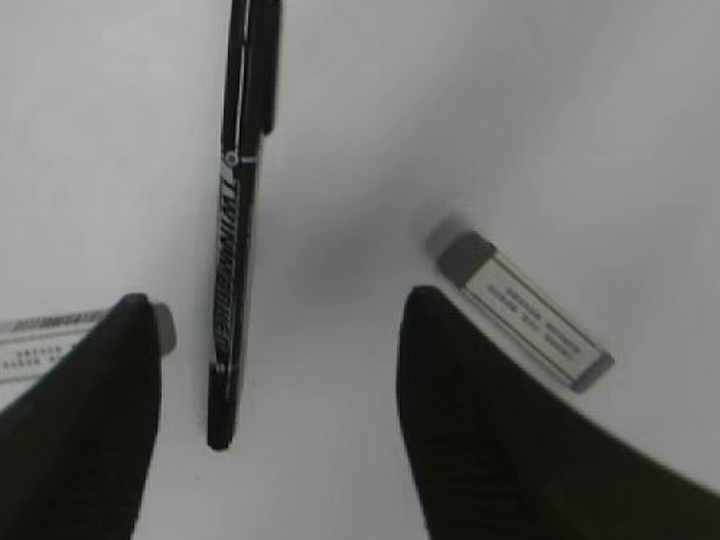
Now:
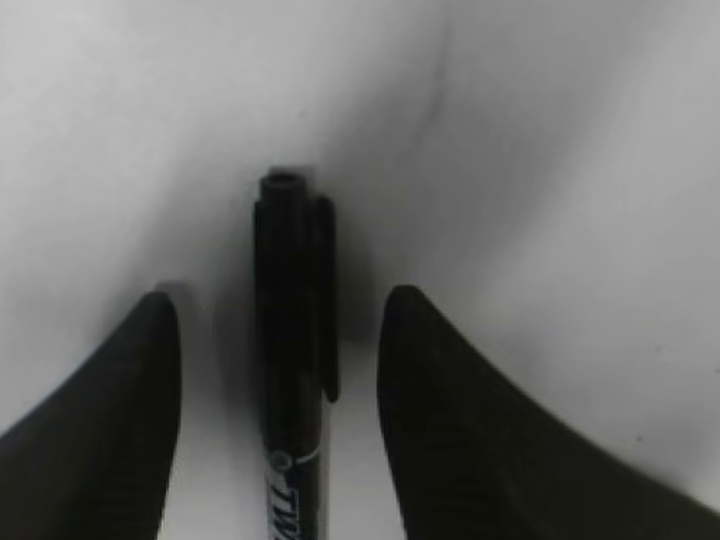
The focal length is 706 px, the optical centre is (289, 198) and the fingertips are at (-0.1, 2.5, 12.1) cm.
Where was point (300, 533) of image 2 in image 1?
[238, 216]
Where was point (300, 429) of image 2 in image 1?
[246, 136]
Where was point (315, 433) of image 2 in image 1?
[254, 148]
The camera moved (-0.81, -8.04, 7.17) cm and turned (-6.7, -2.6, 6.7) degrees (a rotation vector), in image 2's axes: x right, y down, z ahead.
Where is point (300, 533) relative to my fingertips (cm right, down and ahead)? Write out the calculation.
Same point in image 1: (238, 216)
Lens distortion: small
Without the rotation = (238, 216) rotated by (6.7, 2.6, -6.7) degrees = (268, 137)
Shift in y = 137 − 533 = -396 px
Pixels from centre = 137 − 198 = -61 px
Depth = (focal length × move down − pixels from centre × move ahead) ÷ shift = (706 × (-8.04) − (-61) × 7.17) ÷ (-396) = (-5676.24 − (-437.37)) ÷ (-396) = -5238.87 ÷ (-396) = 13.2 cm
Right of the camera = (x − centre x) × depth ÷ focal length = (300 − 289) × 13.2 ÷ 706 = 0.2 cm
Down from the camera = (y − centre y) × depth ÷ focal length = (533 − 198) × 13.2 ÷ 706 = 6.3 cm
From the fingertips = (right, down, depth) − fingertips = (0.2, 6.3, 13.2) − (-0.1, 2.5, 12.1) = (0.3, 3.8, 1.1) cm
Between the fingers? no
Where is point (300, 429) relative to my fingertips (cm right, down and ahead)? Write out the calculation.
Same point in image 1: (246, 136)
Lens distortion: small
Without the rotation = (246, 136) rotated by (6.7, 2.6, -6.7) degrees = (266, 56)
Shift in y = 56 − 429 = -373 px
Pixels from centre = 56 − 198 = -142 px
Depth = (focal length × move down − pixels from centre × move ahead) ÷ shift = (706 × (-8.04) − (-142) × 7.17) ÷ (-373) = (-5676.24 − (-1018.14)) ÷ (-373) = -4658.1 ÷ (-373) = 12.5 cm
Right of the camera = (x − centre x) × depth ÷ focal length = (300 − 289) × 12.5 ÷ 706 = 0.2 cm
Down from the camera = (y − centre y) × depth ÷ focal length = (429 − 198) × 12.5 ÷ 706 = 4.1 cm
From the fingertips = (right, down, depth) − fingertips = (0.2, 4.1, 12.5) − (-0.1, 2.5, 12.1) = (0.3, 1.6, 0.4) cm
Between the fingers? maybe
